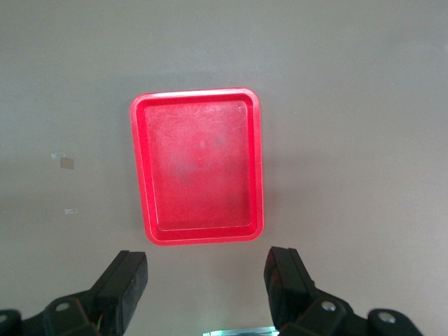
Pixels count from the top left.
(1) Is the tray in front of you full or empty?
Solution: The tray is empty.
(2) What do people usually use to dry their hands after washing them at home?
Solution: A towel.
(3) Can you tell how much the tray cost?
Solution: No, I can't tell its price.
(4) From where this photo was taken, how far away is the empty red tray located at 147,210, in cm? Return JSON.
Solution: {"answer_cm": 59.5}
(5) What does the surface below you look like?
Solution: It is a plain, flat grey surface with a few small marks on it.
